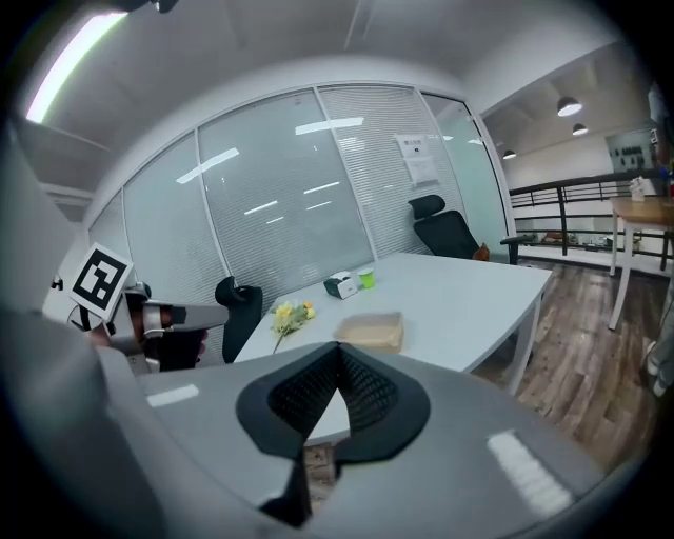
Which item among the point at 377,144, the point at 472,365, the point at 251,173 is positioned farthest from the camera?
the point at 377,144

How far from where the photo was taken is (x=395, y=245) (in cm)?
121.9

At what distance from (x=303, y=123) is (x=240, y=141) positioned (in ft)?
1.692

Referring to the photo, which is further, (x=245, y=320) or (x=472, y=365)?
(x=245, y=320)

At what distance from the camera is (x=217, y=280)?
3.376 feet

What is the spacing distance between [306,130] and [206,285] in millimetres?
1433

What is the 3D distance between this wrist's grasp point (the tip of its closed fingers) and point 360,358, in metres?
0.030

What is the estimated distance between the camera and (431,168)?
119.2 centimetres

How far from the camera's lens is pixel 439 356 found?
24.6cm

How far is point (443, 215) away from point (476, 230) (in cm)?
71.4

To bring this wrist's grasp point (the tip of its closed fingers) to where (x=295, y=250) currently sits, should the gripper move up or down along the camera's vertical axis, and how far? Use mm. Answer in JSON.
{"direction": "up", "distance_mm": 173}

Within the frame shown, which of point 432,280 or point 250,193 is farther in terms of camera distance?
point 250,193

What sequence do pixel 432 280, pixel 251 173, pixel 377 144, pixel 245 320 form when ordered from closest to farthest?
pixel 432 280, pixel 245 320, pixel 251 173, pixel 377 144

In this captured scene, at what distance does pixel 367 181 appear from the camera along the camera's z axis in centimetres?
112.5

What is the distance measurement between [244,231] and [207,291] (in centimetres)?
55.6

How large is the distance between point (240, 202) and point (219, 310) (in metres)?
1.146

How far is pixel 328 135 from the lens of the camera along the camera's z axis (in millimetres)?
1031

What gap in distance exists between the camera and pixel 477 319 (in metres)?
0.280

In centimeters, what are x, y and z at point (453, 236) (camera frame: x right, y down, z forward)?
(82.8, -22.2, 100.4)

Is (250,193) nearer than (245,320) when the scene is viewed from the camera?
No

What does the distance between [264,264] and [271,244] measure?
0.152 meters

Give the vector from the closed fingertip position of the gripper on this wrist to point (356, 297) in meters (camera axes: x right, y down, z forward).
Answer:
(0.079, 0.077, 0.558)

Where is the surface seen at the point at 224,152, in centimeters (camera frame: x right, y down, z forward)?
(-89.6, -89.9, 92.3)

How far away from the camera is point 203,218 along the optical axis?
96.2cm

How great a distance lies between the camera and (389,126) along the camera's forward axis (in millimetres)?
1096

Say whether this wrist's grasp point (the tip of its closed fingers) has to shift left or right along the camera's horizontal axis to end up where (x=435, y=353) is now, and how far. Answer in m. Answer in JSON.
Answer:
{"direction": "right", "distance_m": 0.192}

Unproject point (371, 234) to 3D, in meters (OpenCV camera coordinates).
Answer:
(0.240, -0.247, 1.175)
